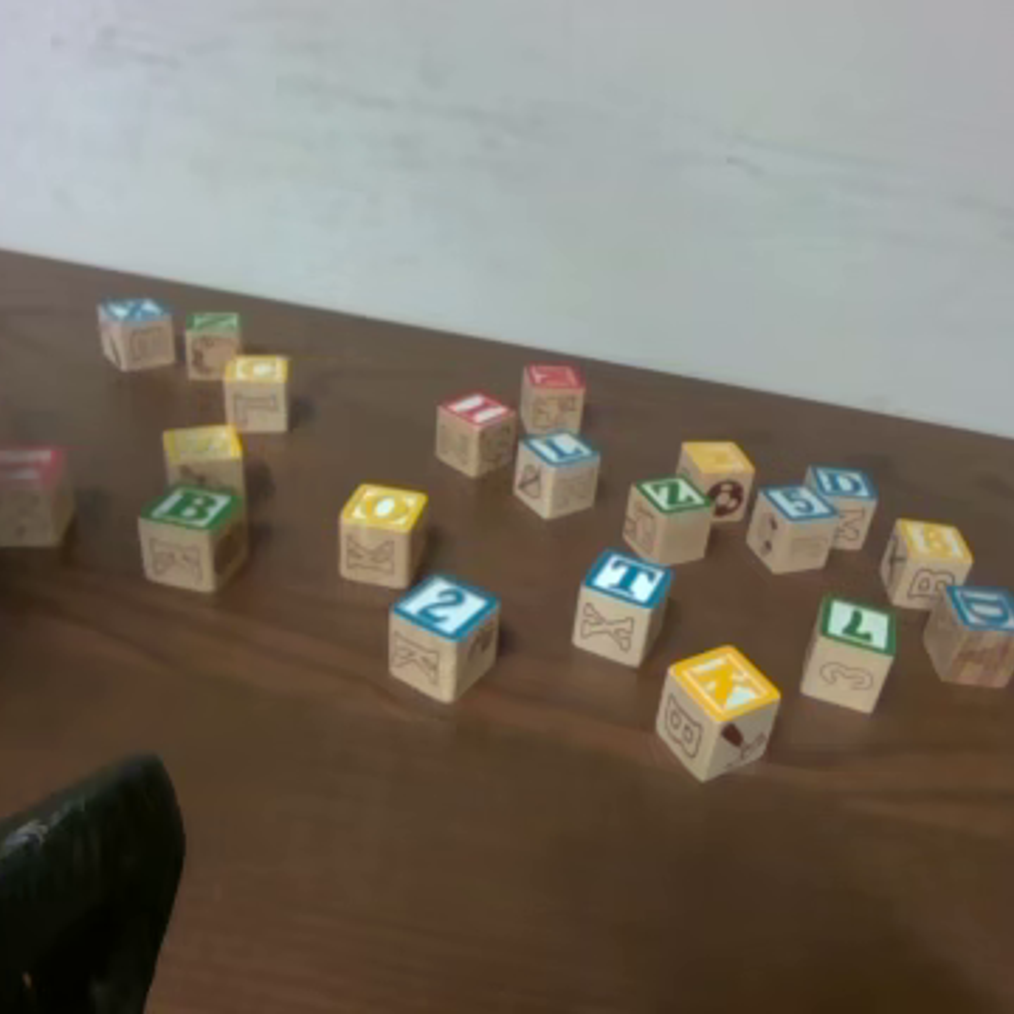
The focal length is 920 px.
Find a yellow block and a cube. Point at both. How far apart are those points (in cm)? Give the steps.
Yellow block: pixel (384, 508), depth ≈ 37.7 cm
Cube: pixel (621, 606), depth ≈ 35.0 cm
Offset across the image ≈ 10.5 cm
Depth offset = 37.7 - 35.0 = 2.7 cm
Distance = √(offset across the image² + depth offset²) = √(10.5² + 2.7²) = 10.8 cm
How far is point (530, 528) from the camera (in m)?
0.43
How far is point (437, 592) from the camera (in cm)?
33.4
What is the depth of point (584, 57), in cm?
52.9
